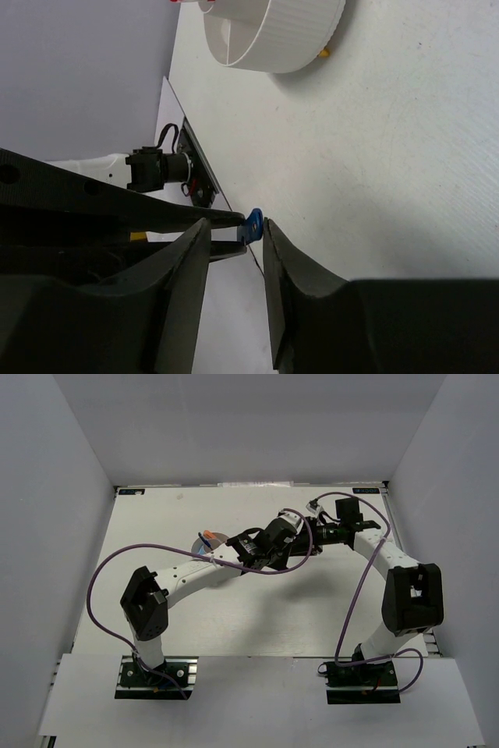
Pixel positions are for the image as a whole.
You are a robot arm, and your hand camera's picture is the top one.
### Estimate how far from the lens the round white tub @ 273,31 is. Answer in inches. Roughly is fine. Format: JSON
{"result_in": 10}

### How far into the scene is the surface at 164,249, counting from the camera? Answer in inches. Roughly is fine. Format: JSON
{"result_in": 4}

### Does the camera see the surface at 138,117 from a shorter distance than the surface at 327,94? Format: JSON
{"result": false}

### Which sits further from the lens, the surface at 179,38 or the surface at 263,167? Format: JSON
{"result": "surface at 179,38"}

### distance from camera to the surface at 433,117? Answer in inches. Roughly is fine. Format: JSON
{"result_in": 9}

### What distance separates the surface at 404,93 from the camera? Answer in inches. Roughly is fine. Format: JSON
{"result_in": 10}

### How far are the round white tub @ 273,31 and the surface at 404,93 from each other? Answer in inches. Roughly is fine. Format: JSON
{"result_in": 5}

